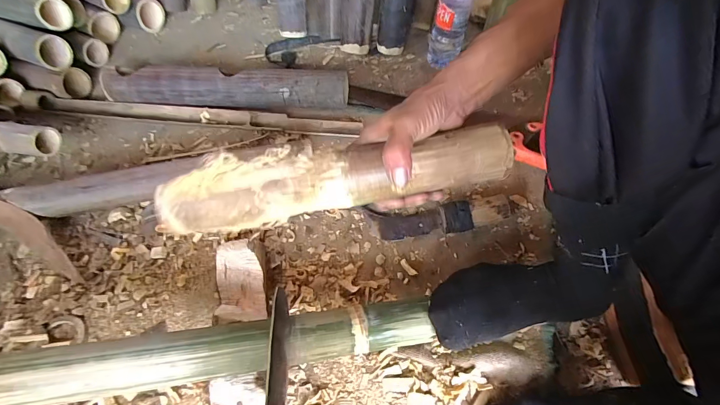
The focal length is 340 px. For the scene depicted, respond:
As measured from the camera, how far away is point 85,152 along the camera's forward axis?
2.213 ft

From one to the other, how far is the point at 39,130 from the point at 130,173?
17.3 centimetres

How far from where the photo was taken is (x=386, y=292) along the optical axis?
52.7 cm

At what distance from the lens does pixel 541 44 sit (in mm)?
361

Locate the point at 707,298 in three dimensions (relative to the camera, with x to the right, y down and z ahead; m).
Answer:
(0.305, 0.084, 0.300)

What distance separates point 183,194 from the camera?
0.342 meters

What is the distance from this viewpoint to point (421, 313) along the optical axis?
436 mm

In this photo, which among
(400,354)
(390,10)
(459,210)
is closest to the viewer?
(400,354)

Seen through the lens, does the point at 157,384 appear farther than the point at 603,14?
Yes

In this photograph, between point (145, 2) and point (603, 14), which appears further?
point (145, 2)

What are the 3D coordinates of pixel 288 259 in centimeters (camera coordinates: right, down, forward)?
(-11.4, 9.1, 55.1)

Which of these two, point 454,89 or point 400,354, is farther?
point 400,354

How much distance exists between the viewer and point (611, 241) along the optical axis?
33.8 cm

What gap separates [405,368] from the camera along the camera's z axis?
1.531ft

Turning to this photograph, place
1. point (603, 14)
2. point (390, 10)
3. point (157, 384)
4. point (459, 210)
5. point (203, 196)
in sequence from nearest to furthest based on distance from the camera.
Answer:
point (603, 14)
point (203, 196)
point (157, 384)
point (459, 210)
point (390, 10)

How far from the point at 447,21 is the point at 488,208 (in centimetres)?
39.6

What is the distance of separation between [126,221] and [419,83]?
2.098ft

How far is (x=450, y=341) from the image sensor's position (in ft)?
1.359

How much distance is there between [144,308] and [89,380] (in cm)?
15.9

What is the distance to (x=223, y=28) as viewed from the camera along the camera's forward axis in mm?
867

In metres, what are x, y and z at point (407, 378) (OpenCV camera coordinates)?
(0.064, 0.235, 0.461)

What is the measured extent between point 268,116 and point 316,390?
19.50 inches

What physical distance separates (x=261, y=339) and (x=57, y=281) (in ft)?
1.225
